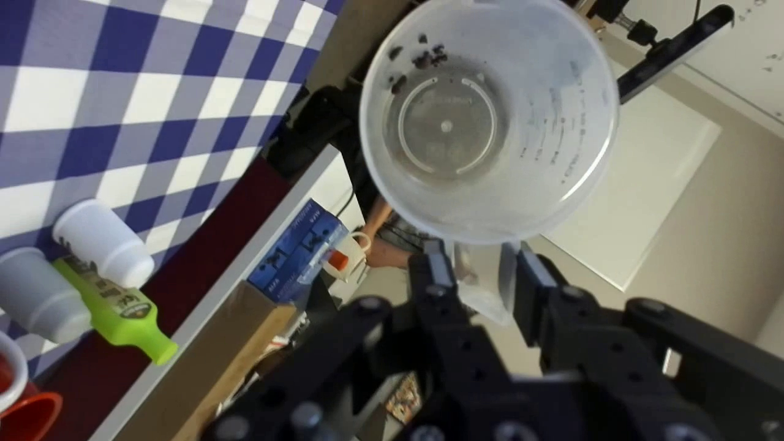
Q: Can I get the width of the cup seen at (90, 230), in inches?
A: I'd estimate 1.5 inches.
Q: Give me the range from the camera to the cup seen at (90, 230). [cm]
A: 33.0 centimetres or so.
